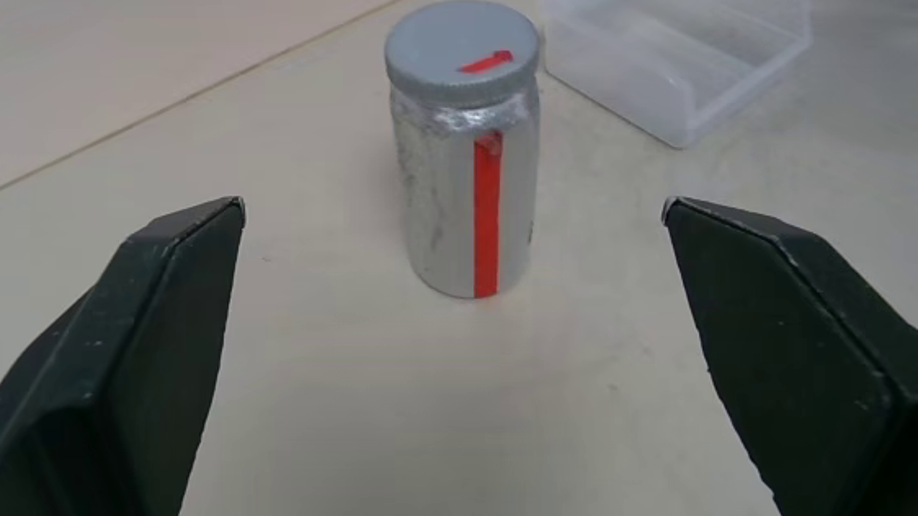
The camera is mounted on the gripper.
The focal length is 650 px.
Q1. The length of the jar is what?
A1. 4.0 inches.

Q2. What's the actual width across the jar?
A2. 1.7 inches.

Q3. Tell me the distance between the camera and the jar.
A3. 7.6 inches.

Q4. What's the distance to the lid from the camera position?
A4. 7.4 inches.

